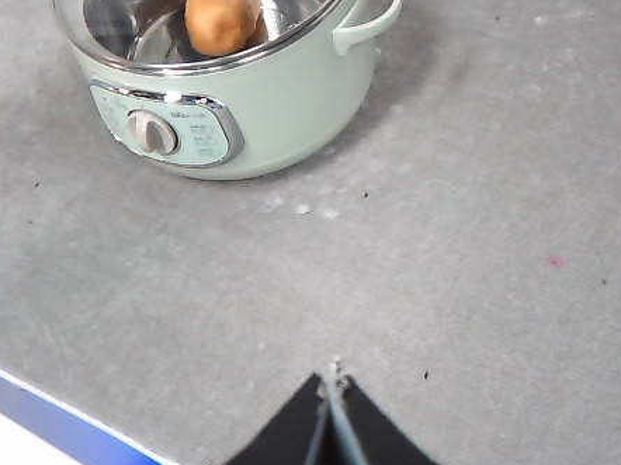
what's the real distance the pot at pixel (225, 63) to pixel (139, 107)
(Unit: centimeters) 7.6 cm.
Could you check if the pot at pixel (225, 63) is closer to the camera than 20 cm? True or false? False.
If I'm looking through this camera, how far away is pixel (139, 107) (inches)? 18.5 in.
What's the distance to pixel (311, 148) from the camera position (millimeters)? 525 mm.
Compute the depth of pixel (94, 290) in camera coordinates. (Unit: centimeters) 51.5 cm.
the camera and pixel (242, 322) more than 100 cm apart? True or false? False.
